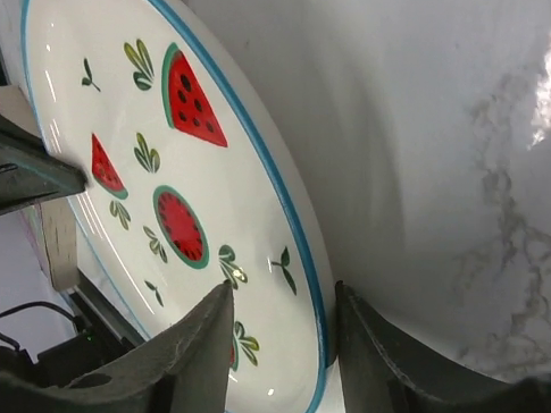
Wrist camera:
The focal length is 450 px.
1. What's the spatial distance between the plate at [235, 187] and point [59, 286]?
It comes to 44.3 centimeters.
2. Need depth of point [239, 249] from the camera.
About 17.1 centimeters.
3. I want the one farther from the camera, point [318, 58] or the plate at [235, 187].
The plate at [235, 187], I'd say.
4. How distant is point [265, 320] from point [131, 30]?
Best guess: 11.7 centimeters.
